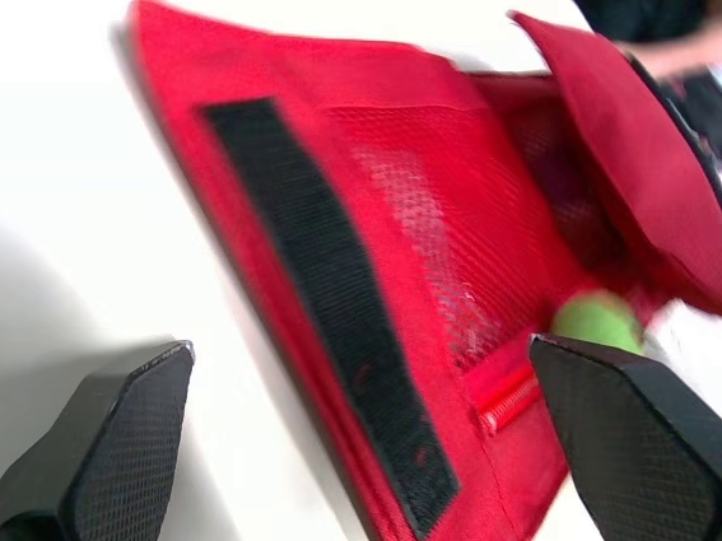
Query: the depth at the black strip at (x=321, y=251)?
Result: 11.7 cm
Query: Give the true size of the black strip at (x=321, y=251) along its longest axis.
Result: 10.9 cm
